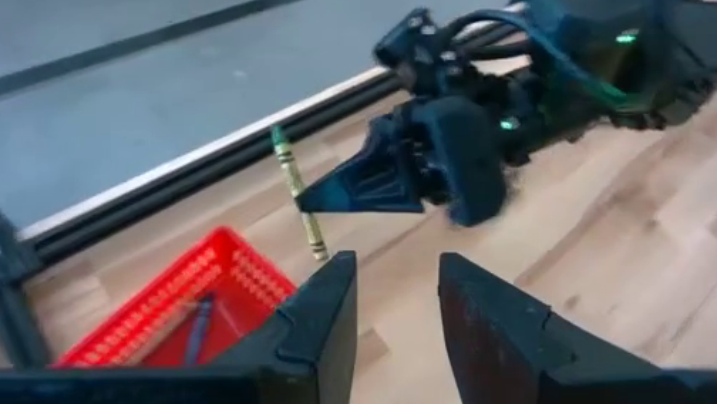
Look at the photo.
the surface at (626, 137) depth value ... 0.54 metres
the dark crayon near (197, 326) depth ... 0.35 metres
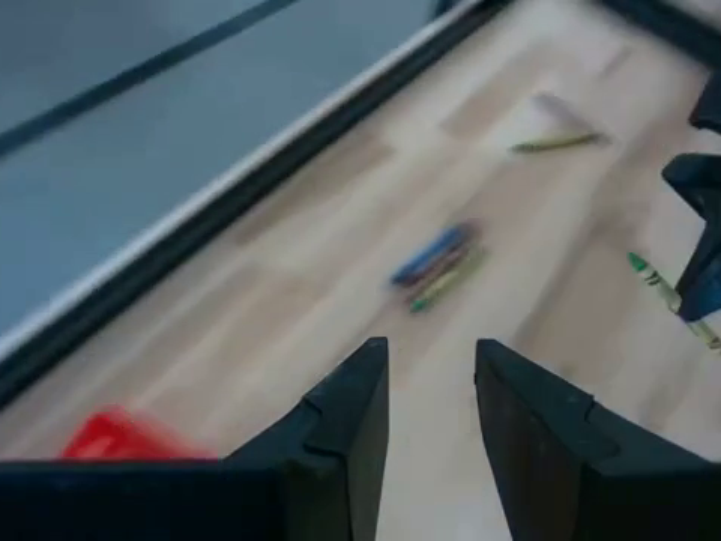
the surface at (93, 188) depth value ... 1.41 metres
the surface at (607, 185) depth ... 0.47 metres
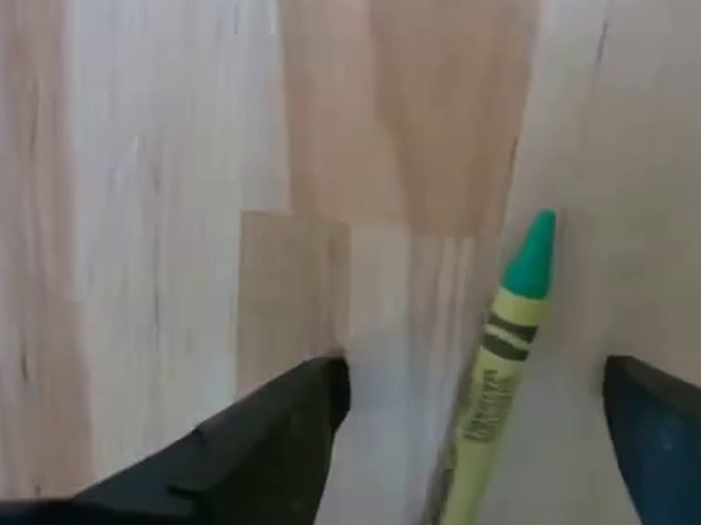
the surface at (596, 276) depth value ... 0.09 metres
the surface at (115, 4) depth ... 0.09 metres
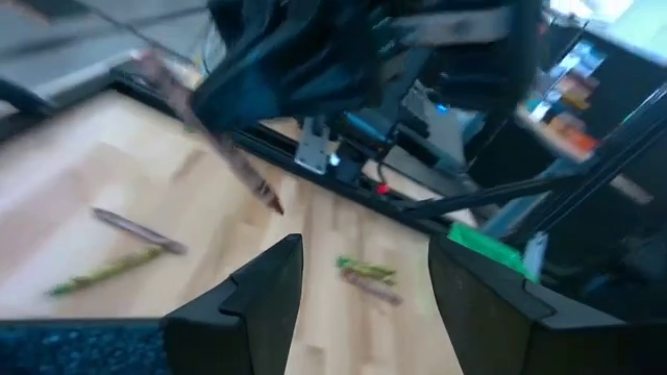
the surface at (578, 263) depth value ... 0.75 metres
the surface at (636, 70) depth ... 2.34 metres
